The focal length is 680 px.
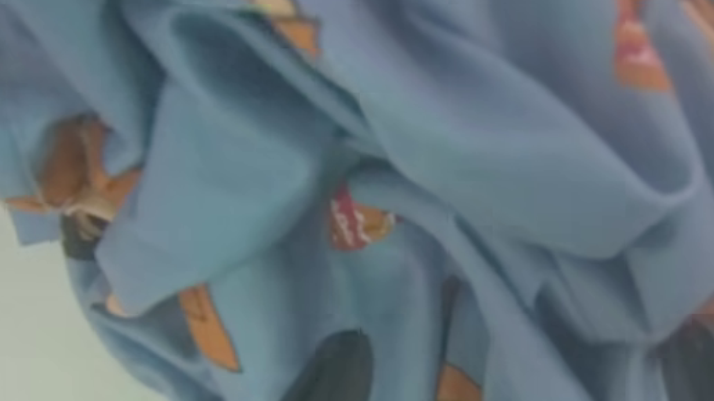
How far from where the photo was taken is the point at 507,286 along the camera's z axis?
0.09 metres

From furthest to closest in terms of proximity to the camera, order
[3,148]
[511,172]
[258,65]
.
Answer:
[3,148] → [258,65] → [511,172]

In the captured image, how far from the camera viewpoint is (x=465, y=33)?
73mm

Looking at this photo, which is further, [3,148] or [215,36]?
[3,148]

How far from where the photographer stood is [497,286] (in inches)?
3.55

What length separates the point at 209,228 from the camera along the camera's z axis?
10.3 centimetres

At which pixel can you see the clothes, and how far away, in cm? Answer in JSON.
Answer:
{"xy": [426, 58], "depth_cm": 7.4}

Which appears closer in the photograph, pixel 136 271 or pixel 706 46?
pixel 706 46

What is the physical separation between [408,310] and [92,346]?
0.319 ft

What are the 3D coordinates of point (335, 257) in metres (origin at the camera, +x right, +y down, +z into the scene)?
(-0.003, 0.009, 0.106)

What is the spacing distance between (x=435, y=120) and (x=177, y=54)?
3.6 cm

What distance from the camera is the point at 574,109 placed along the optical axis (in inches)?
2.85

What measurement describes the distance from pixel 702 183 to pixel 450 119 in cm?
2.9

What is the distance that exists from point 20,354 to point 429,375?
0.357 feet

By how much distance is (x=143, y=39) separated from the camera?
0.10 metres

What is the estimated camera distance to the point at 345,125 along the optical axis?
0.09 meters

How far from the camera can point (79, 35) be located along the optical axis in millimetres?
97

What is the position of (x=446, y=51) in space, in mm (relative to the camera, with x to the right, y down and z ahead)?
(9, -16, 73)
